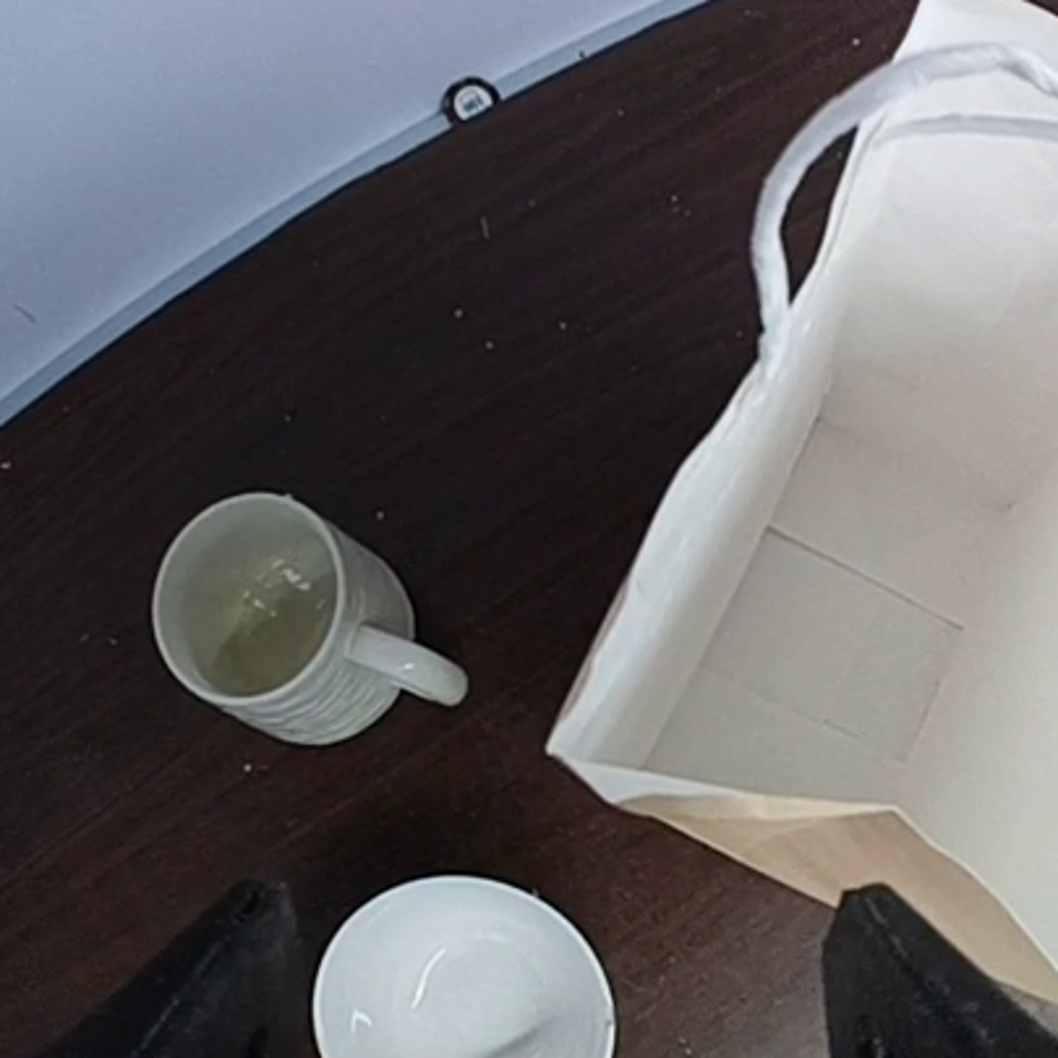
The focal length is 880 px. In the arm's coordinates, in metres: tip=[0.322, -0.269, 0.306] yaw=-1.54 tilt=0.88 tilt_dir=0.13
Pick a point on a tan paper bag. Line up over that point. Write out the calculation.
Tan paper bag: at (939, 630)
Spot straight below the gripper: (647, 887)
Offset right in the picture ≈ 0.140 m
Offset up in the picture ≈ 0.109 m
Picture right, in the arm's axes = (cos(yaw), sin(yaw)) = (cos(-1.54), sin(-1.54)) = (0.031, -1.000)
Picture up, in the arm's axes = (-sin(yaw), cos(yaw)) = (1.000, 0.031)
Move = offset right · picture right + offset up · picture up = 0.140 · (0.031, -1.000) + 0.109 · (1.000, 0.031) = (0.113, -0.137) m
New position = tip + move = (0.322, -0.269) + (0.113, -0.137) = (0.435, -0.406) m
Distance to move = √(0.113² + (-0.137)²) = 0.178 m
Lined up before the move (within 0.02 m)? 0.178 ≥ 0.02, so no
